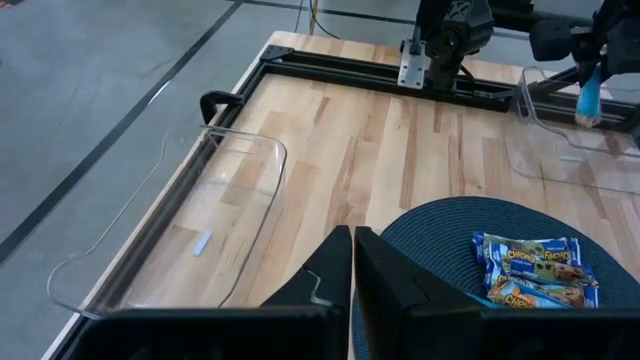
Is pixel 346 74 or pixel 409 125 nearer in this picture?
pixel 409 125

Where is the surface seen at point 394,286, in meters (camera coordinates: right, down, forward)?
(0.014, 0.021, 0.065)

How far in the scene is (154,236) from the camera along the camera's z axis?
0.443 m

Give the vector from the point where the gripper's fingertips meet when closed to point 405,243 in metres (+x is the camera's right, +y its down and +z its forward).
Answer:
(0.106, 0.066, 0.345)

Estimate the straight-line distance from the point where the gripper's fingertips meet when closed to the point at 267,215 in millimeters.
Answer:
385

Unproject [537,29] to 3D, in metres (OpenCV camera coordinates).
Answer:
(0.294, -0.211, 0.440)

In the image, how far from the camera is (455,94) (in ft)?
2.135

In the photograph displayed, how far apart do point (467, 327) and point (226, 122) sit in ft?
2.000

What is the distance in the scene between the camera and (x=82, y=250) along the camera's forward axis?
145.0 centimetres

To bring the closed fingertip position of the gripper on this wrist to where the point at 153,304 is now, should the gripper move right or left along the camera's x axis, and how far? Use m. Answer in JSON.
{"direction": "left", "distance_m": 0.219}

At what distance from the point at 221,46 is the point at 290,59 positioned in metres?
2.063

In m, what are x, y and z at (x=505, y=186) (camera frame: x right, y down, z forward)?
(0.297, 0.006, 0.525)

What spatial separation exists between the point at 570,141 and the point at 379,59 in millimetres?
420

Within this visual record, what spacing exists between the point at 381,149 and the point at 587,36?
317 millimetres

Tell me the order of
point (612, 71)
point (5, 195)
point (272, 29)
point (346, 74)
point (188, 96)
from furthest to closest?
1. point (272, 29)
2. point (188, 96)
3. point (5, 195)
4. point (346, 74)
5. point (612, 71)

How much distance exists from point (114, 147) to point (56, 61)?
3.809 feet

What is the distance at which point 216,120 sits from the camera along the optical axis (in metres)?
0.600

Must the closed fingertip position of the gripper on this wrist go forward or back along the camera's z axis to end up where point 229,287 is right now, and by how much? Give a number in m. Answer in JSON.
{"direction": "forward", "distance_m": 0.302}

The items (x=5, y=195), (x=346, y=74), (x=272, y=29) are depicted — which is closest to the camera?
(x=346, y=74)

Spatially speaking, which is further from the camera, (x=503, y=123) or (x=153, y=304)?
(x=503, y=123)

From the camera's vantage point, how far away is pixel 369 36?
2.539m

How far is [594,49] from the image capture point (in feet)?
1.367

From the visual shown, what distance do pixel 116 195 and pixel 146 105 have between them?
2.340 feet

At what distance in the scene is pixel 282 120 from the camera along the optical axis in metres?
0.618

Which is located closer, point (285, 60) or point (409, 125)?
point (409, 125)

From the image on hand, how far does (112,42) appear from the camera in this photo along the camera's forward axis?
2.537 metres

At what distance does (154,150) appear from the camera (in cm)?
182.8
